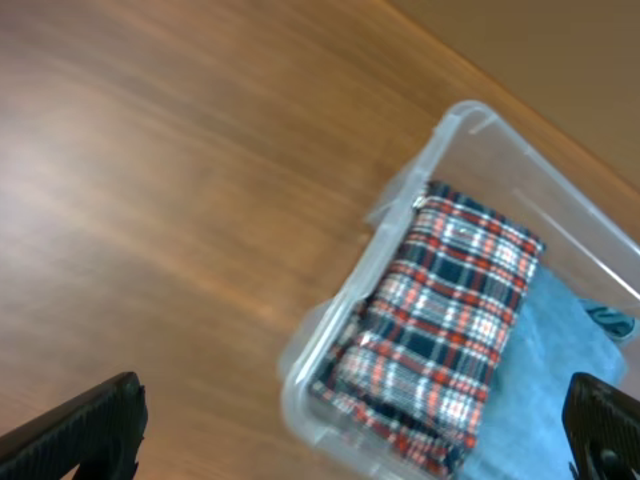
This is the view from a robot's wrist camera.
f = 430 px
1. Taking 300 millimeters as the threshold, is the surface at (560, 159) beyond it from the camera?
Yes
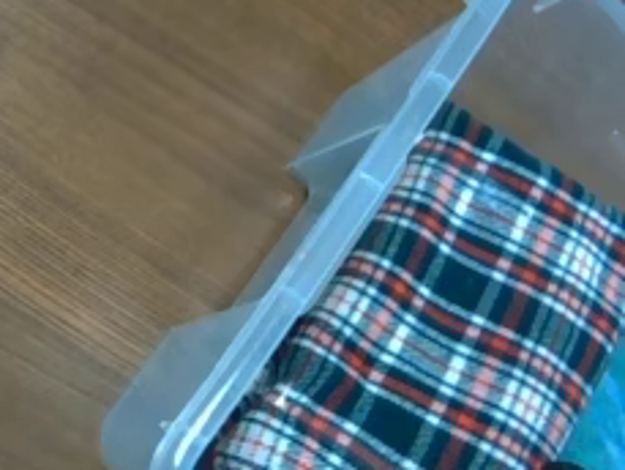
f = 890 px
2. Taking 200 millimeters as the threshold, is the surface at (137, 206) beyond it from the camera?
Yes
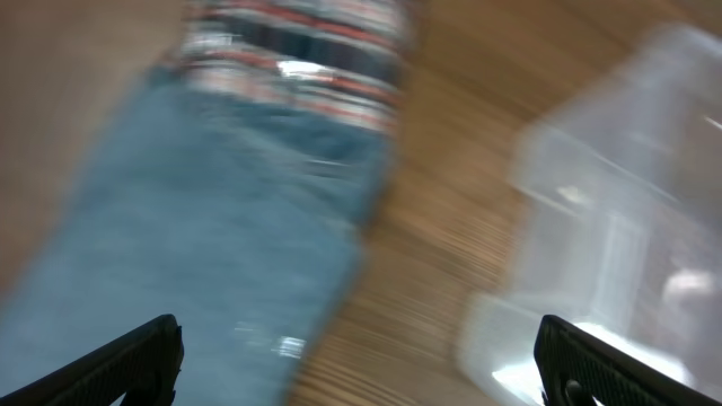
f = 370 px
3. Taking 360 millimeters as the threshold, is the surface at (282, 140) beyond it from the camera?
No
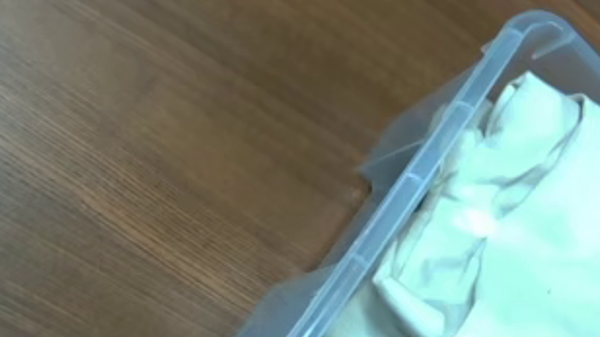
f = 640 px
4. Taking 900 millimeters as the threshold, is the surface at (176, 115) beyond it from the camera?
No
